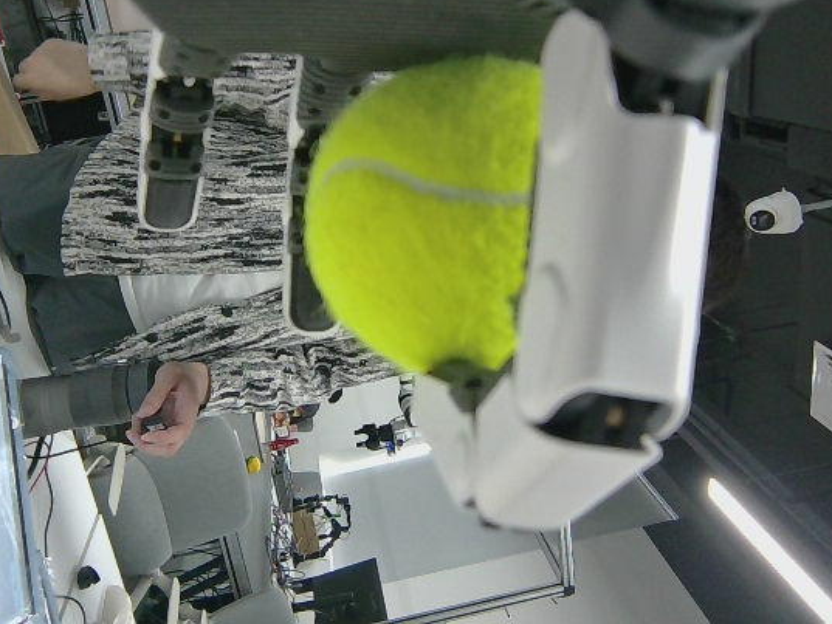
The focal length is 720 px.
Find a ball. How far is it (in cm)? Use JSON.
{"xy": [425, 209], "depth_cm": 9.6}
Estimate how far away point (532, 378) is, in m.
0.075
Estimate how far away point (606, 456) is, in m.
0.077
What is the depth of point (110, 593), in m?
1.242
